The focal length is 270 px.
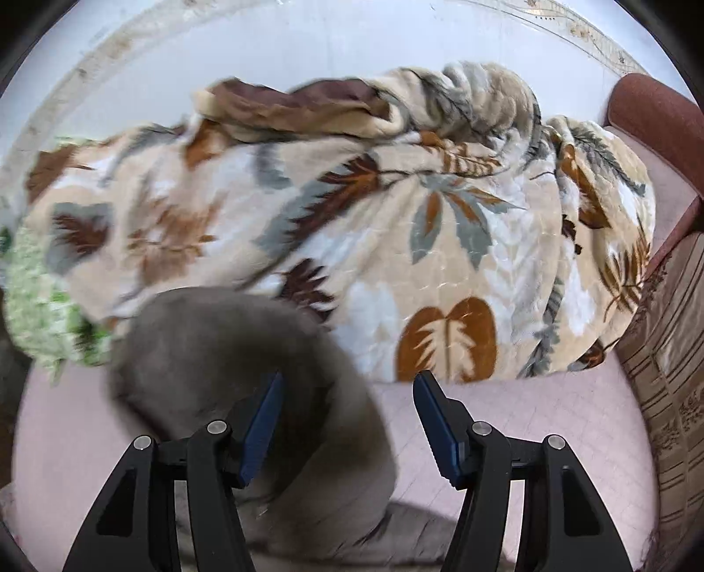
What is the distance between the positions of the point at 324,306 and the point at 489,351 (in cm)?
18.0

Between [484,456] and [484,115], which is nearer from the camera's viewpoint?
[484,456]

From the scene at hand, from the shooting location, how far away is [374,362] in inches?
11.21

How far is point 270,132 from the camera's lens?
272mm

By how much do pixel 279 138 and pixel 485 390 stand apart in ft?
1.35

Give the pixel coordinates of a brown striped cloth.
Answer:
[673, 379]

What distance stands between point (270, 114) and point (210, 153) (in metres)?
0.09

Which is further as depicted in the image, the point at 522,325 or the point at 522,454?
the point at 522,325

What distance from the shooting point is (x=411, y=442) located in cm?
28.3

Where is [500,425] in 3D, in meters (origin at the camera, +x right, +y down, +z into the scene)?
(0.198, 0.159, 0.282)

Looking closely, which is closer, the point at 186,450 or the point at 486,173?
the point at 186,450

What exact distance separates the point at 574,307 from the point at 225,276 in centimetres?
39.8

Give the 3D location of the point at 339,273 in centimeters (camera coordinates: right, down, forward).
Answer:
(-0.7, -2.7, 25.2)

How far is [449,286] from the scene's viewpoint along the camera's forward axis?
255 millimetres

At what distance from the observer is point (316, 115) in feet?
0.80

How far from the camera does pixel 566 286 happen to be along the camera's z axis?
0.780 feet

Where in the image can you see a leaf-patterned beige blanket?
[352,220]

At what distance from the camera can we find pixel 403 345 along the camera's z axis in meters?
0.27

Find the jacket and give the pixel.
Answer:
[247, 379]

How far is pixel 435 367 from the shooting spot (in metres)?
0.27
